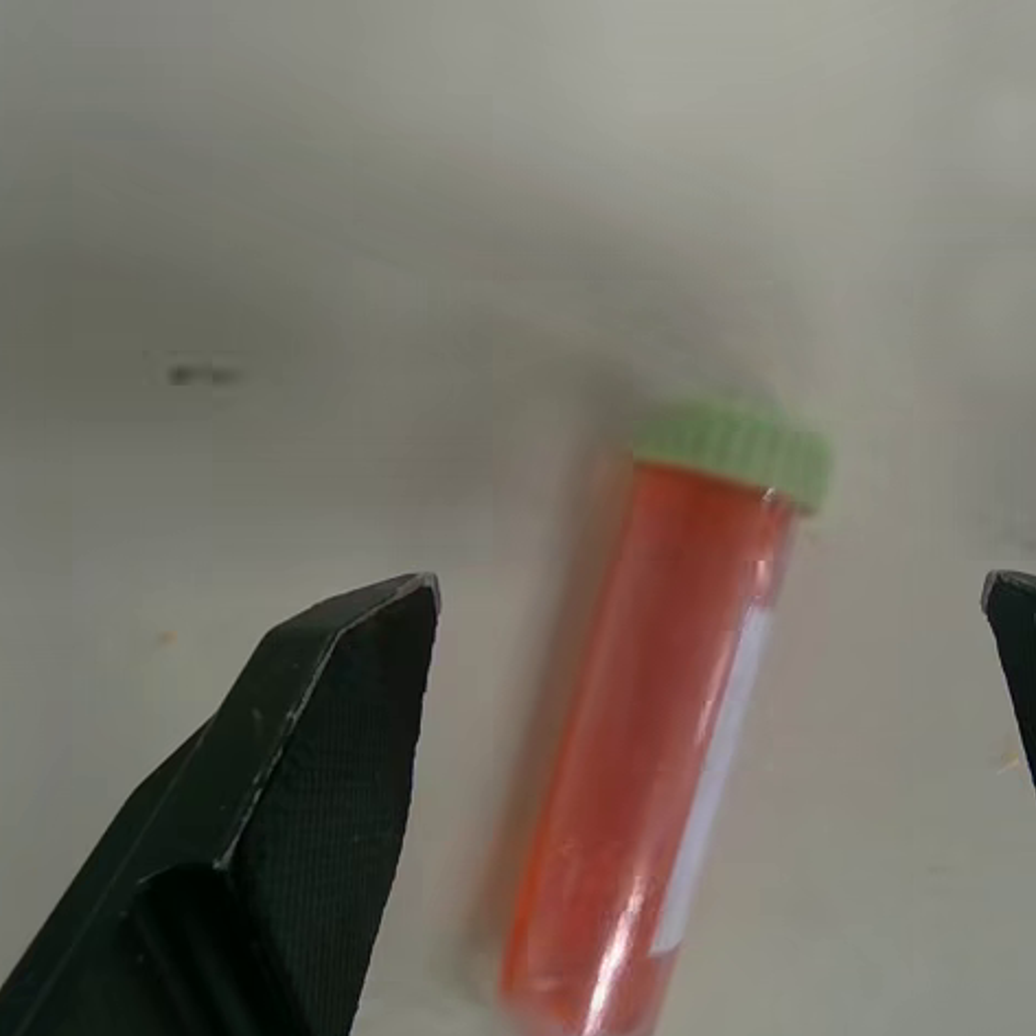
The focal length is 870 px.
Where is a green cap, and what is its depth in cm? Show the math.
Location: (752, 447)
Opposite edges: (651, 418), (829, 473)
Apparent span = sqrt((829 - 651)**2 + (473 - 418)**2) = 186 px
Real span ~ 3.3 cm
Depth = focal length * real span / apparent span = 870 * 3.3 / 186 = 15.4 cm
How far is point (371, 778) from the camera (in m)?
0.079
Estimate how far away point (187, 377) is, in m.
0.141
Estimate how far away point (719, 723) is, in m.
0.144
